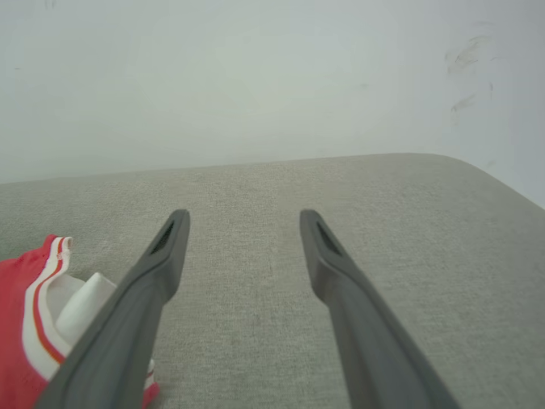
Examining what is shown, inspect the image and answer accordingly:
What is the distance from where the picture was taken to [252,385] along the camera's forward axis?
163mm

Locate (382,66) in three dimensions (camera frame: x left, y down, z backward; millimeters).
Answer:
(-203, -257, -532)

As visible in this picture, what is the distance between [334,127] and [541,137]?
0.474 meters

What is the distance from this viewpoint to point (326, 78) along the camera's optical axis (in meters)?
0.532

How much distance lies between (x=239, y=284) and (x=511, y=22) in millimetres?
670

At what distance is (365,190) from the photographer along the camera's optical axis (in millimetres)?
344

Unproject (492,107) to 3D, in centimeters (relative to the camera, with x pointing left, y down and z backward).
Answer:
(-44.7, -19.9, -59.9)

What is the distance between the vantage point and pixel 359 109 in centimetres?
57.0

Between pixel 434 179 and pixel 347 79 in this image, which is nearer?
pixel 434 179

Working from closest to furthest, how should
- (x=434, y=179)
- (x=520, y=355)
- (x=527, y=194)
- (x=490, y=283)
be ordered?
(x=520, y=355)
(x=490, y=283)
(x=434, y=179)
(x=527, y=194)

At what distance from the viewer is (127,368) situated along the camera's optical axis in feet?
0.192

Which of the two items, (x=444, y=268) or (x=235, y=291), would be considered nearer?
(x=235, y=291)

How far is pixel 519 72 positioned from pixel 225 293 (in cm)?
70.6

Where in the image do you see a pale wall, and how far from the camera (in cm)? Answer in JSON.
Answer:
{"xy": [219, 84], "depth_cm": 51.3}

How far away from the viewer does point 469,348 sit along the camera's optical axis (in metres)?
0.187

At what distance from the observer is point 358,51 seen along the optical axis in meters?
0.514

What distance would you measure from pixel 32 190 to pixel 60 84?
0.239 metres

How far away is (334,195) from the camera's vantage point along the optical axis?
0.331 meters
